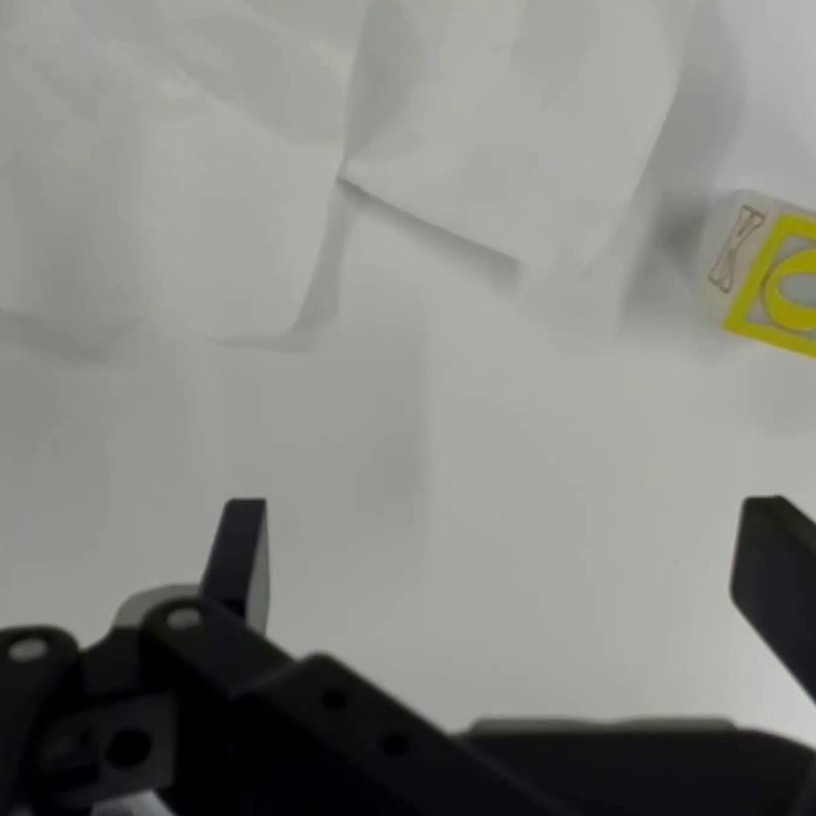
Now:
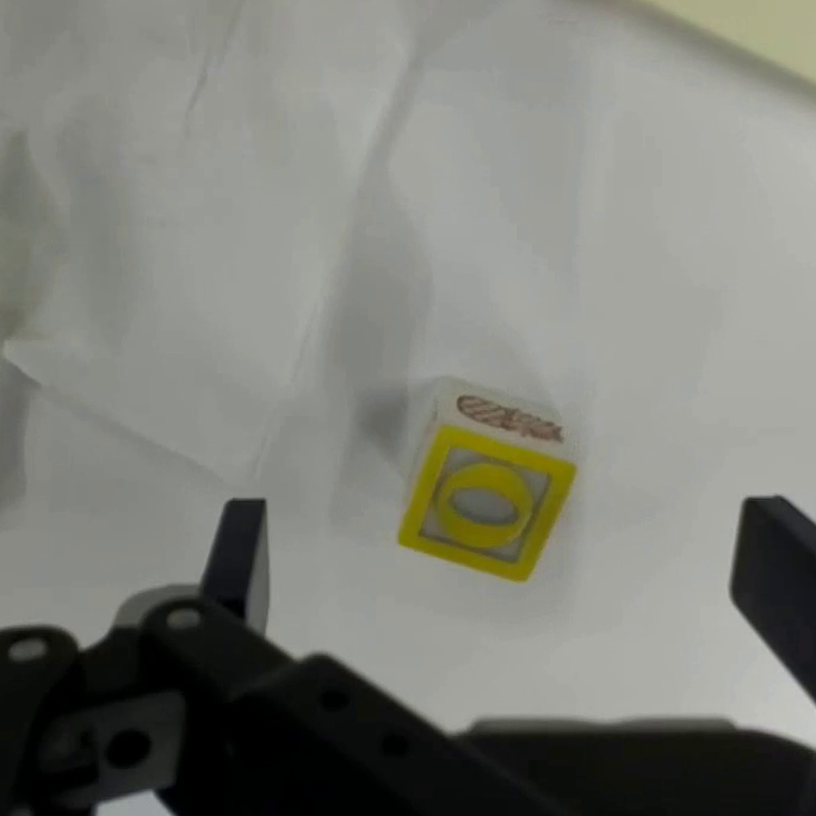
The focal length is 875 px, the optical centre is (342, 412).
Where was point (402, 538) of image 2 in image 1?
[727, 323]
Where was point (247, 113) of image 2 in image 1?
out of view
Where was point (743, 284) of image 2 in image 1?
out of view
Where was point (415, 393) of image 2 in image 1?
[717, 204]
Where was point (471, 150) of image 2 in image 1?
out of view
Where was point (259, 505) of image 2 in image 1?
on the gripper
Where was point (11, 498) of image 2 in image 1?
[324, 317]
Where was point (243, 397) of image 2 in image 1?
[583, 201]
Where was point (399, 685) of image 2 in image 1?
[662, 488]
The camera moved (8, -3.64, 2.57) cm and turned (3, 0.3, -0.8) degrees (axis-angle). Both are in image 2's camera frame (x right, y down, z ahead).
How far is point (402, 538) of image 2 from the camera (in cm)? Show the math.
In image 1: (727, 323)
Lens distortion: small
Corrected for the turn = (727, 323) rotated by (-3, -0.3, 0.8) degrees = (721, 375)
Disparity in x = 721 − 402 = 319 px
Pixels from centre = 721 − 342 = 379 px
Depth = (focal length × move right − pixels from centre × move ahead) / disparity = (875 × 8 − 379 × 2.57) / 319 = (7000 − 974.03) / 319 = 6025.97 / 319 = 18.9 cm
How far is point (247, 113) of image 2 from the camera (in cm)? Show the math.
In image 1: out of view, so can't triangulate
Estimated depth ≈ 18.2 cm
